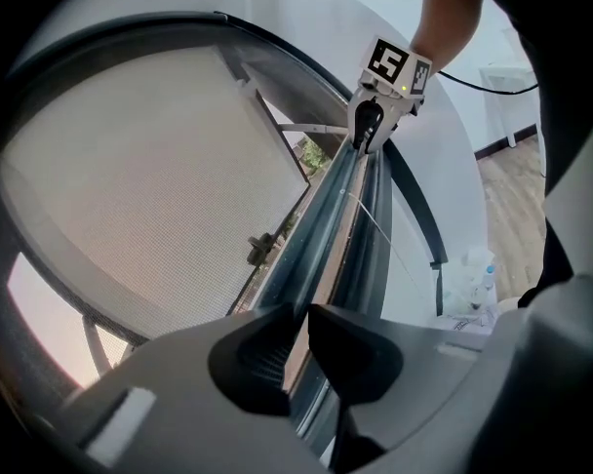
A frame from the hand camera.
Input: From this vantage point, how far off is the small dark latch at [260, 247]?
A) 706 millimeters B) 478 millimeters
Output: B)
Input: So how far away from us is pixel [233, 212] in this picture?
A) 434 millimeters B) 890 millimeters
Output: A)
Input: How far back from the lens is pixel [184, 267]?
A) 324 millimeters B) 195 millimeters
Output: A)
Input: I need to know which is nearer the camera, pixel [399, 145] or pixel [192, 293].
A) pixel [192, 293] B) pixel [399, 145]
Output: A)
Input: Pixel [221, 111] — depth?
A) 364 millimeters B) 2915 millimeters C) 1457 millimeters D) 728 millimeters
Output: A)
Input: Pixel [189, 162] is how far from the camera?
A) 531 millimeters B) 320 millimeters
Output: B)
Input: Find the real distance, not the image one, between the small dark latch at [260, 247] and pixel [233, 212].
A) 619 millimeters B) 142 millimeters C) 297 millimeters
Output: B)
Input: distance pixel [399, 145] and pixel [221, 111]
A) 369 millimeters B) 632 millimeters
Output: B)
